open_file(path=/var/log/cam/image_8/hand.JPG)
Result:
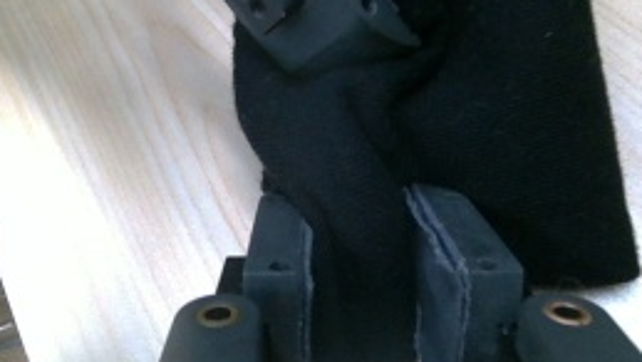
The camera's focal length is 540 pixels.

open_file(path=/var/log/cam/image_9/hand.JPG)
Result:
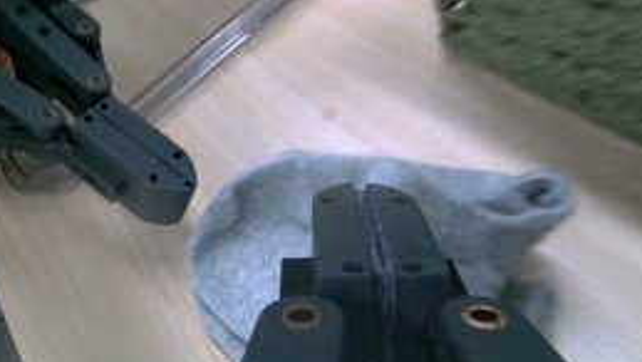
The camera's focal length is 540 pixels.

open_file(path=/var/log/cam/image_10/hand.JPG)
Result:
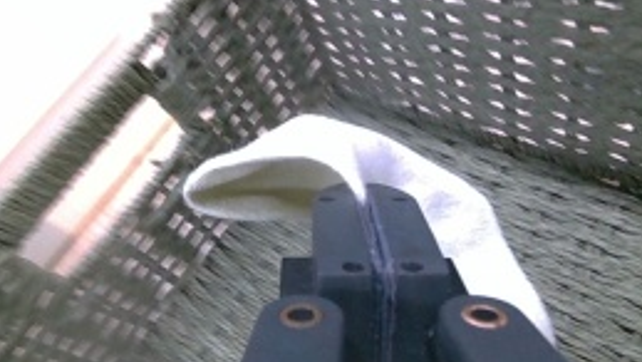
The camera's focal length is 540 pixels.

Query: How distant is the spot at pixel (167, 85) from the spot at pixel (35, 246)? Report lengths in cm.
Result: The straight-line distance between the spot at pixel (35, 246) and the spot at pixel (167, 85) is 15.9 centimeters.
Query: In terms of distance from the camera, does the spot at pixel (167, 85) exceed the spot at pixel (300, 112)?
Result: No.
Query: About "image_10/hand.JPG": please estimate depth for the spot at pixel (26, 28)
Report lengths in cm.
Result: Measured from the camera, the spot at pixel (26, 28) is 43.5 centimeters away.
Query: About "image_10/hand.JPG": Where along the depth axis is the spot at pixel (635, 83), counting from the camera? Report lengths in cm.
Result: The spot at pixel (635, 83) has a depth from the camera of 18.4 centimeters.
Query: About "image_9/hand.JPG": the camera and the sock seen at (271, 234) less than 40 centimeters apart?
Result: Yes.
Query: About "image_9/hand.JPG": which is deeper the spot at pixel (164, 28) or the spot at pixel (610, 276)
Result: When the spot at pixel (164, 28) and the spot at pixel (610, 276) are compared by camera distance, the farther is the spot at pixel (164, 28).
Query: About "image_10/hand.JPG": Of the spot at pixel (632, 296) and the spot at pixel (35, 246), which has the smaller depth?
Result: Out of the spot at pixel (632, 296) and the spot at pixel (35, 246), closest to the camera is the spot at pixel (632, 296).
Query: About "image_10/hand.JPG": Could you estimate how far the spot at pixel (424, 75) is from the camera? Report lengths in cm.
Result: From the lens, the spot at pixel (424, 75) is about 25.5 centimeters away.
